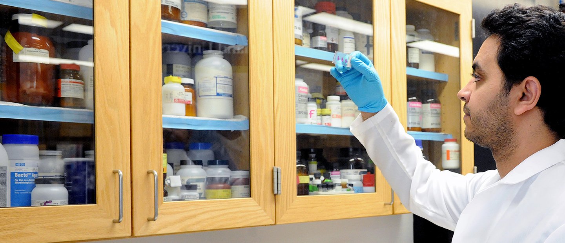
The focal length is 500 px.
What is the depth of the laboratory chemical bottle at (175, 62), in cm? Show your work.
Opposite edges: (177, 43), (177, 76)
Actual span ≈ 9.7 cm
Span in pixels = 76 − 43 = 33 px
Distance = focal length × actual span / span in pixels = 500 × 9.7 / 33 = 147.0 cm
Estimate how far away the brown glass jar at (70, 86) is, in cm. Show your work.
Opposite edges: (70, 64), (70, 108)
Actual span ≈ 10.9 cm
Span in pixels = 108 − 64 = 44 px
Distance = focal length × actual span / span in pixels = 500 × 10.9 / 44 = 123.9 cm
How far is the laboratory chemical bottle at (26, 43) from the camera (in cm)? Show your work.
Opposite edges: (30, 14), (29, 105)
Actual span ≈ 21.7 cm
Span in pixels = √((30 − 29)² + (105 − 14)²) = 91 px
Distance = focal length × actual span / span in pixels = 500 × 21.7 / 91 = 119.2 cm
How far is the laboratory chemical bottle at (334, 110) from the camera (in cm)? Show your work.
Opposite edges: (333, 95), (333, 126)
Actual span ≈ 12.0 cm
Span in pixels = 126 − 95 = 31 px
Distance = focal length × actual span / span in pixels = 500 × 12.0 / 31 = 193.5 cm
